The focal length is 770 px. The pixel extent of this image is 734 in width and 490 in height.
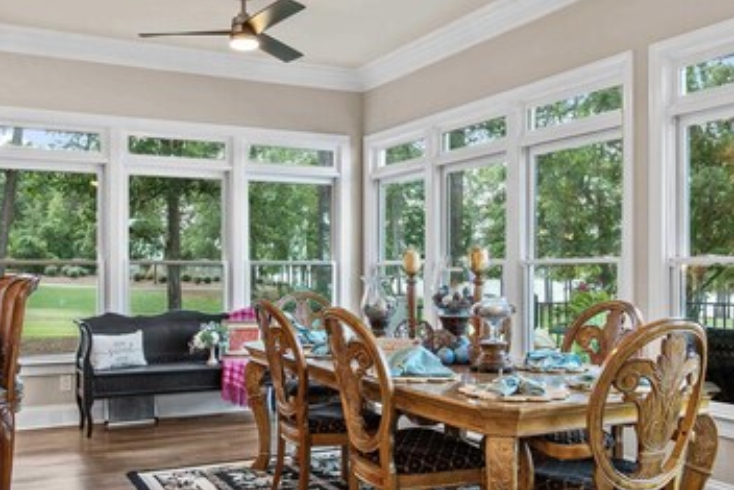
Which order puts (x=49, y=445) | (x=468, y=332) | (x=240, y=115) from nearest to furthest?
(x=468, y=332) < (x=49, y=445) < (x=240, y=115)

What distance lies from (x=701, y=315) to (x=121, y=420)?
431 cm

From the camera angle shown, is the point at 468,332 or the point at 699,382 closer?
the point at 699,382

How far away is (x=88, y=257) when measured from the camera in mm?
6249

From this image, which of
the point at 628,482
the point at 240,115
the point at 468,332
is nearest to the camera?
the point at 628,482

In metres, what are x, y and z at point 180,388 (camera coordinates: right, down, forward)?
(-1.42, 1.09, 5.74)

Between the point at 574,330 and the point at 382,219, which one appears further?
the point at 382,219

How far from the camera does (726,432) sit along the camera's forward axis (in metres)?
3.82

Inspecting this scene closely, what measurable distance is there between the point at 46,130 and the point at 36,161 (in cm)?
26

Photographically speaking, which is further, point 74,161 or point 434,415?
point 74,161

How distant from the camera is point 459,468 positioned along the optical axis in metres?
2.95

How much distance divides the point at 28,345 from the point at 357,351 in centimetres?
409

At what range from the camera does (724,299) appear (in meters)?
4.00

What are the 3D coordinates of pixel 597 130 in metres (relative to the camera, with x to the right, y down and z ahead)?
(1.39, -0.69, 4.74)

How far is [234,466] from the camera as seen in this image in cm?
467

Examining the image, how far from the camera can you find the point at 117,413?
19.8ft

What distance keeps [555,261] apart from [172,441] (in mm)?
2958

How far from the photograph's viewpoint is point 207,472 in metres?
4.51

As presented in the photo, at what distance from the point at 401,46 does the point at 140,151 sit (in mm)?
2334

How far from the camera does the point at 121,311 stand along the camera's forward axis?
20.5 ft

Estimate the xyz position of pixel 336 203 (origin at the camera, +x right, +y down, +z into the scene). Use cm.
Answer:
(-29, -39, 723)

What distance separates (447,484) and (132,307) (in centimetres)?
413

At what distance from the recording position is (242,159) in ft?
22.2
